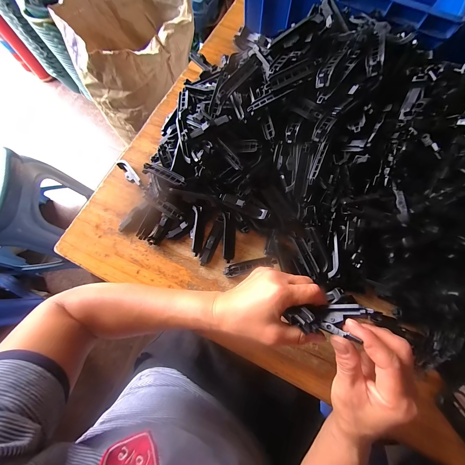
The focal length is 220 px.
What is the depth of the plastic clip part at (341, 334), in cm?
20.9
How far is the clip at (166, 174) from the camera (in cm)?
32.2
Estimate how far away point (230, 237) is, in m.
0.323
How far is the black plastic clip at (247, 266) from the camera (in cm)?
32.5
